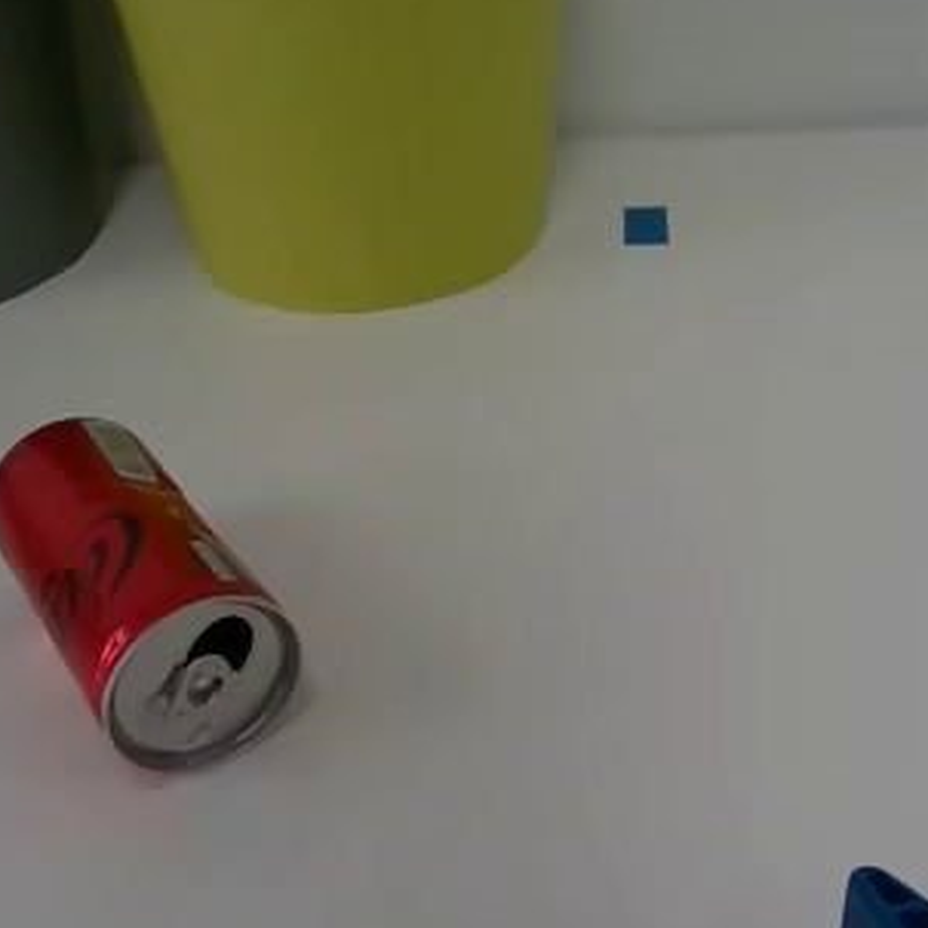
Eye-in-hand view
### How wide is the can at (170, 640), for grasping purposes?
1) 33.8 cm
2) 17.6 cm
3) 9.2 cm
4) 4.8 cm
4) 4.8 cm

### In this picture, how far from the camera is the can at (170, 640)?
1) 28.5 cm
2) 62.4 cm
1) 28.5 cm

